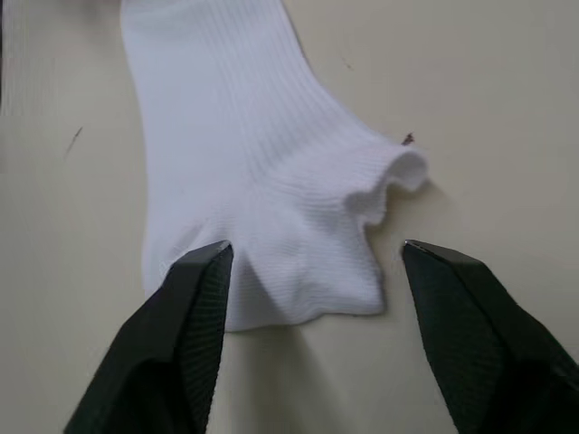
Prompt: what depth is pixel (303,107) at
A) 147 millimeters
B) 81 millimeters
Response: A)

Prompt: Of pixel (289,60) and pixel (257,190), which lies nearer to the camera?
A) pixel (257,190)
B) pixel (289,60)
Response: A)

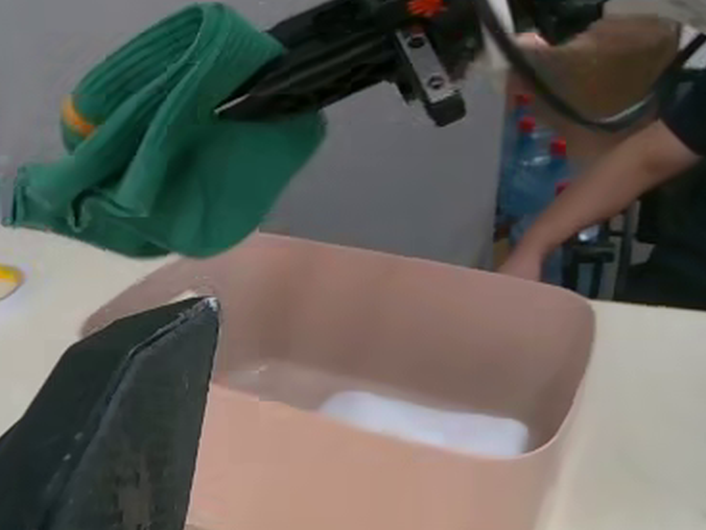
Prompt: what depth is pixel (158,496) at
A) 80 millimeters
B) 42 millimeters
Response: A)

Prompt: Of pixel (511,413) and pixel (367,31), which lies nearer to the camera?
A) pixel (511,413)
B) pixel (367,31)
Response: B)

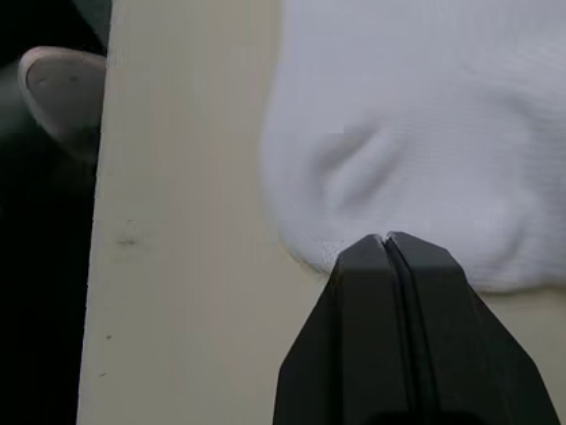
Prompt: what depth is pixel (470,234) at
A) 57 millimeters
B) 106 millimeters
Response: B)

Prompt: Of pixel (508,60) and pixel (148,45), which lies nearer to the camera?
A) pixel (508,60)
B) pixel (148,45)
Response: A)

